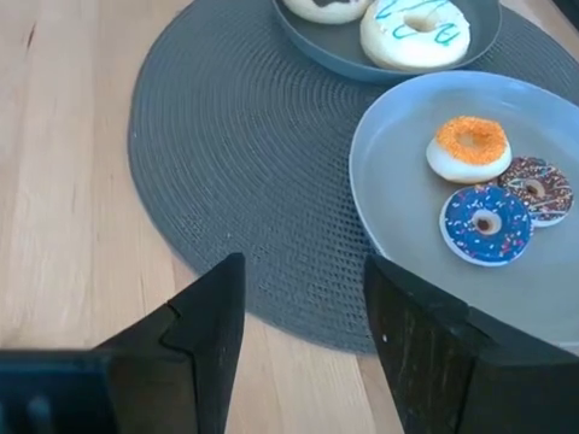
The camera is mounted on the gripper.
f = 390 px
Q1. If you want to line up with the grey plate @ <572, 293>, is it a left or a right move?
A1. right

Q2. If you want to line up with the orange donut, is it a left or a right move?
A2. right

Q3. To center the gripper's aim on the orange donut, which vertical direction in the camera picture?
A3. up

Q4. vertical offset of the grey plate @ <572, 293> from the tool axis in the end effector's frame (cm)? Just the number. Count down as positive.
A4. 6.6

